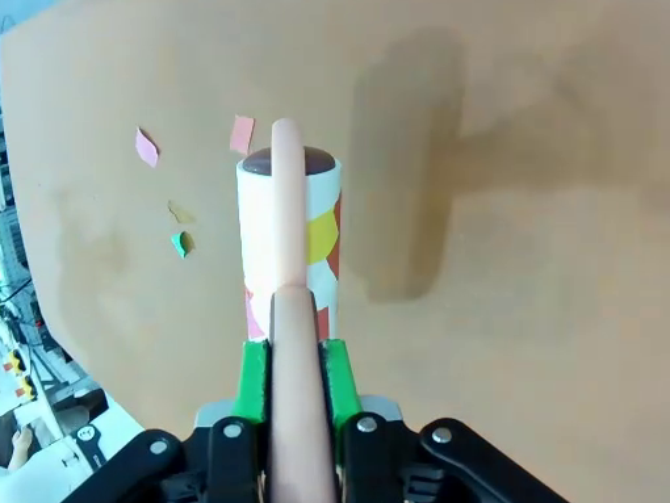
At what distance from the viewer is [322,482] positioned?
0.103m

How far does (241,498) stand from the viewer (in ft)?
0.281

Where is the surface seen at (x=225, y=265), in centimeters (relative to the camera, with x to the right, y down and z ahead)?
(-8.6, 1.1, 37.0)

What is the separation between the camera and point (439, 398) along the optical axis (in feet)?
0.898

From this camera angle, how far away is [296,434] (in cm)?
11.4

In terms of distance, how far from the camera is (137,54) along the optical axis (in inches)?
14.46

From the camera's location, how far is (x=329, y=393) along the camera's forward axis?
0.424 feet

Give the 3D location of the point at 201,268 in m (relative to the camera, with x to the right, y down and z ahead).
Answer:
(-0.112, 0.014, 0.392)

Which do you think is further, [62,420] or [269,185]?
[62,420]

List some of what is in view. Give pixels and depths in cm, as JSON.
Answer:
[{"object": "roller", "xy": [292, 240], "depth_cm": 17.2}]

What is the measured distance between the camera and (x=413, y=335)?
0.273 meters

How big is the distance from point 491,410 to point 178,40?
1.108 feet

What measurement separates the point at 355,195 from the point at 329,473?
0.610 ft

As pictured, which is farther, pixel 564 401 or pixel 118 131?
pixel 118 131

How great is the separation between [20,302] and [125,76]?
1.574m

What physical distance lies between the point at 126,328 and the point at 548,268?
1.622 ft

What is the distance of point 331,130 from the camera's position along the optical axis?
0.268 meters

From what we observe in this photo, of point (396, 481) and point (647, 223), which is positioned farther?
point (647, 223)
